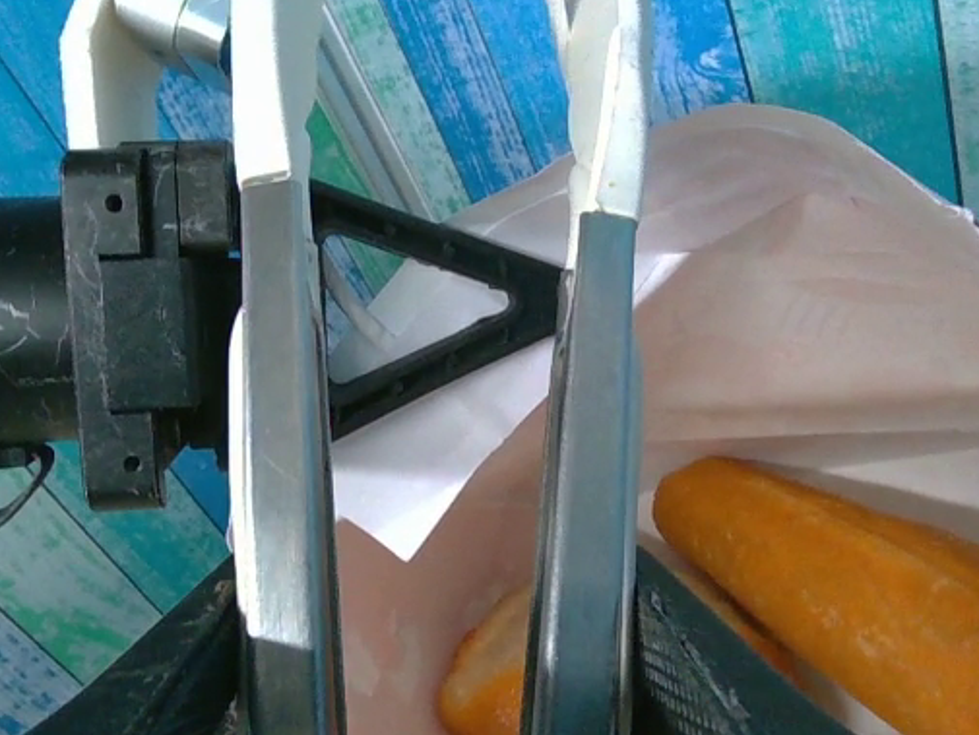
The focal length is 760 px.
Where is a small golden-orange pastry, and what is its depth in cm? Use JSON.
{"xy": [915, 617], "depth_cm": 24.0}
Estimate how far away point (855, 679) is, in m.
0.25
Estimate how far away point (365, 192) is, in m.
0.70
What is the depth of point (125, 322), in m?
0.13
